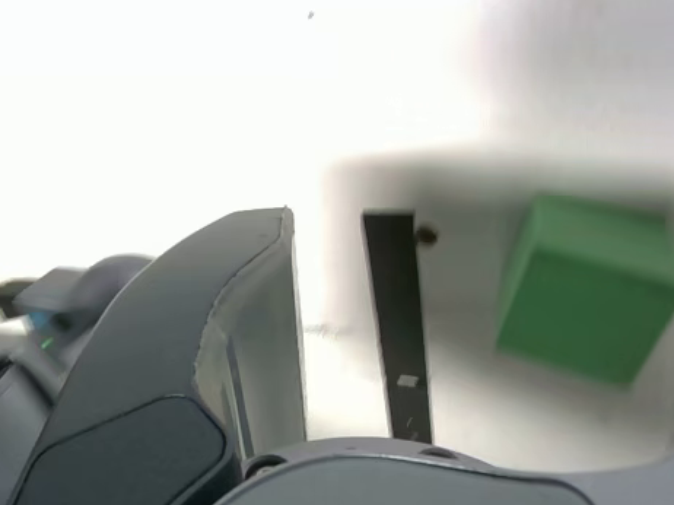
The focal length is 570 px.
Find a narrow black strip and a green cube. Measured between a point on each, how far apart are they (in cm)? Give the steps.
Narrow black strip: at (387, 232), depth ≈ 21.5 cm
Green cube: at (594, 283), depth ≈ 15.5 cm
Difference in the image plane ≈ 5.0 cm
Depth difference = 21.5 − 15.5 = 6.0 cm
Distance = √(difference in the image plane² + depth difference²) = √(5.0² + 6.0²) = 7.8 cm
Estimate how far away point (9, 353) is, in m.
0.207
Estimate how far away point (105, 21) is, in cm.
21.2
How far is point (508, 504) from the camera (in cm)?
5.5
